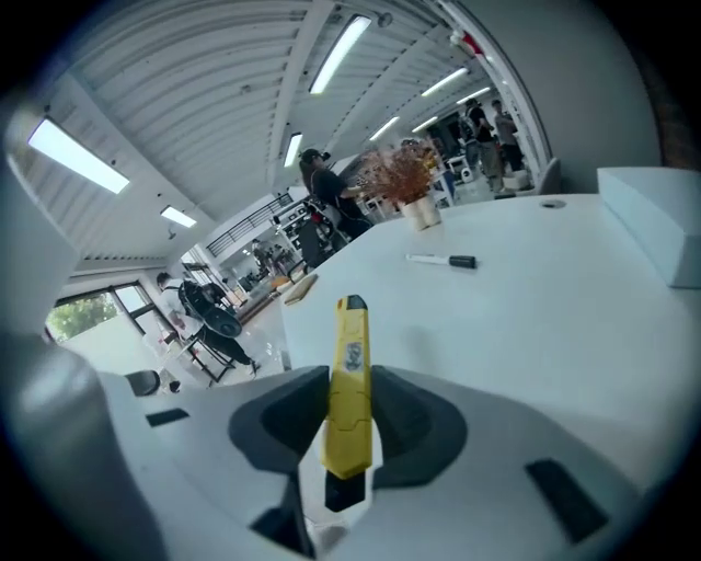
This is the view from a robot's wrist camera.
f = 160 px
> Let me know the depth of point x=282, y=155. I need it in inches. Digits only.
120.5
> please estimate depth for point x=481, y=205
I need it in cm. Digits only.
35.7
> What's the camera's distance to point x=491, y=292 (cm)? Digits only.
16.0
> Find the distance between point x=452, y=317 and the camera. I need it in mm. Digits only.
168
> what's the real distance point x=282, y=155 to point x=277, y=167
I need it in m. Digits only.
0.411
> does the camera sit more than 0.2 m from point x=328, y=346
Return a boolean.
True
